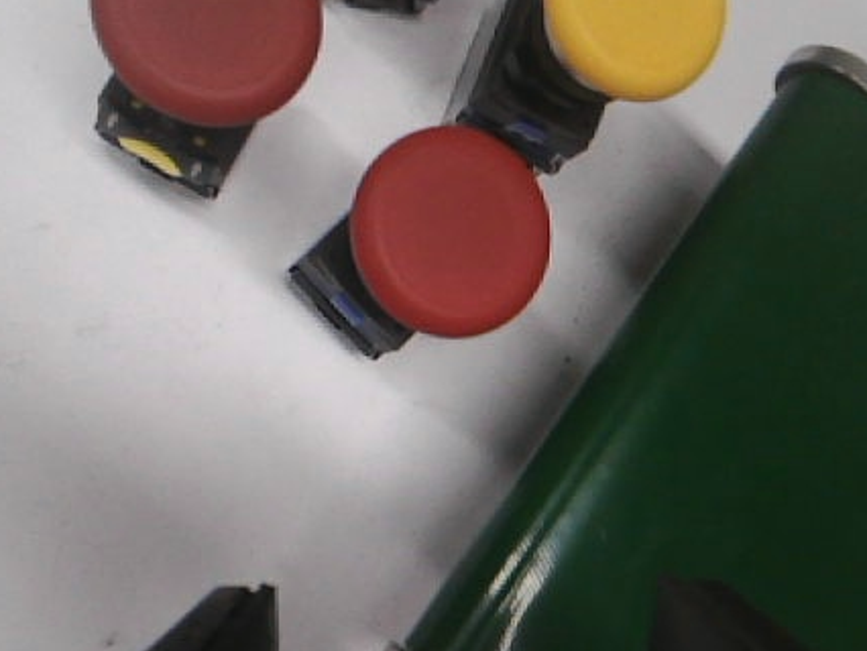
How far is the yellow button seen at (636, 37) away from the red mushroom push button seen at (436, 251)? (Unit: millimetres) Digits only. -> 60
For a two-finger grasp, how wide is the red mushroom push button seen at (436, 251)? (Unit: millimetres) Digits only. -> 37
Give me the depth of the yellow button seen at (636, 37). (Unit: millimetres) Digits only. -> 196
